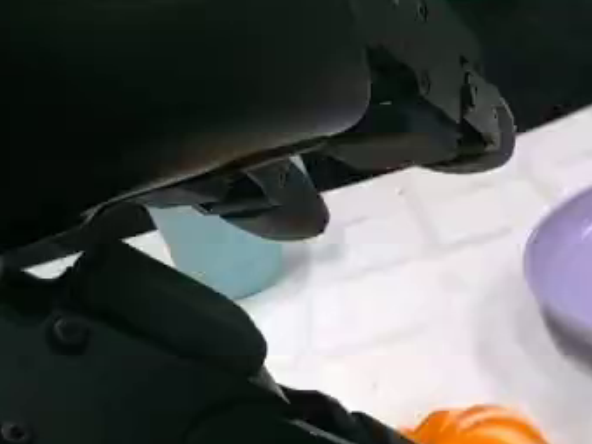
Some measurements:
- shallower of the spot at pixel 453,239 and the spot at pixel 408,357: the spot at pixel 408,357
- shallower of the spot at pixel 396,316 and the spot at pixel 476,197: the spot at pixel 396,316
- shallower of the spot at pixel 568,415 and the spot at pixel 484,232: the spot at pixel 568,415
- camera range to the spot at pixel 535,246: 0.346 m
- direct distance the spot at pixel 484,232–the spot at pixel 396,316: 0.103 m
